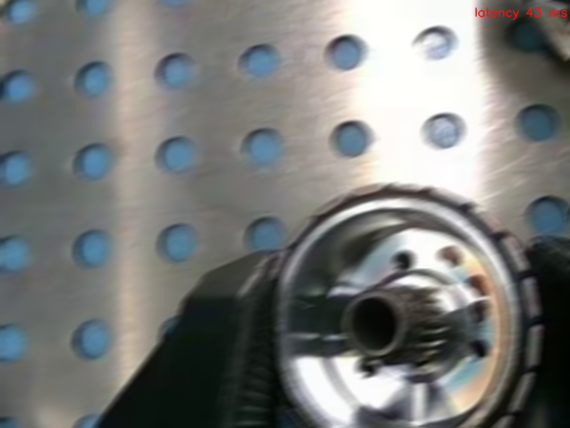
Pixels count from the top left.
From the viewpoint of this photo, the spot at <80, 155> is 13.3cm away.
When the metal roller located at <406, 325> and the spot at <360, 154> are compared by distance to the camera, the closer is the metal roller located at <406, 325>.
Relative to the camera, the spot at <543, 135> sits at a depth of 11.1cm.
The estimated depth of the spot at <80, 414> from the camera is 12.7cm.
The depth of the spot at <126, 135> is 13.1cm.
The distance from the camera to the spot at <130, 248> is 12.8cm.
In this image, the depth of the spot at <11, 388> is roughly 13.1cm.
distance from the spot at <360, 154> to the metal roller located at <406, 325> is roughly 3.7cm
